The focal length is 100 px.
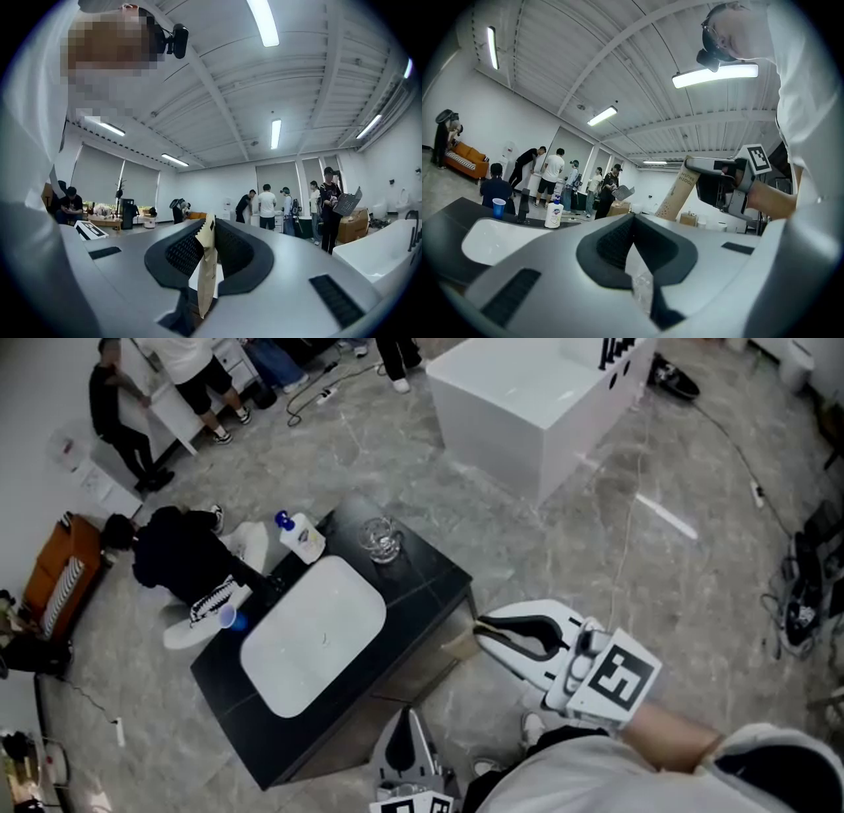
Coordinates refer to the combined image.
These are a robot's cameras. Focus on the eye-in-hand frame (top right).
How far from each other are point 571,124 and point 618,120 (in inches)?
76.51

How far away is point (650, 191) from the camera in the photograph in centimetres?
507.7

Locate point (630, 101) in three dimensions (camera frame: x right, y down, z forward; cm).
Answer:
(-3.7, -144.6, 200.2)

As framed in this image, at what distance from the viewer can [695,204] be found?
12.071 feet

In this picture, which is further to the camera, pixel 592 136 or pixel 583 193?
pixel 592 136

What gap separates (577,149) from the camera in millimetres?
3550

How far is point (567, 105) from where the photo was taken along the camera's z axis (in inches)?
94.17

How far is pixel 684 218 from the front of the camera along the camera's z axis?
3.340 meters

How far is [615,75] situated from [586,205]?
336.2 centimetres

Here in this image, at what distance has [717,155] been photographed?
2.709m

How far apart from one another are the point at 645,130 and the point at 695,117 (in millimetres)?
1314

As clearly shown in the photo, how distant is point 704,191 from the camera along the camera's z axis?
19.7cm

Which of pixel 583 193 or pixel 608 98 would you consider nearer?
pixel 608 98

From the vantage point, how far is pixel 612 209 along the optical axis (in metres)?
3.006

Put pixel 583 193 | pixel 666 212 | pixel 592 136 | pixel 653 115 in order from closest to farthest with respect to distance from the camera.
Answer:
pixel 666 212, pixel 653 115, pixel 583 193, pixel 592 136

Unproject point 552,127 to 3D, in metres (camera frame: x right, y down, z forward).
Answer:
(-2.693, -1.339, 2.720)

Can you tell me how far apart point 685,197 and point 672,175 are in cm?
484.4
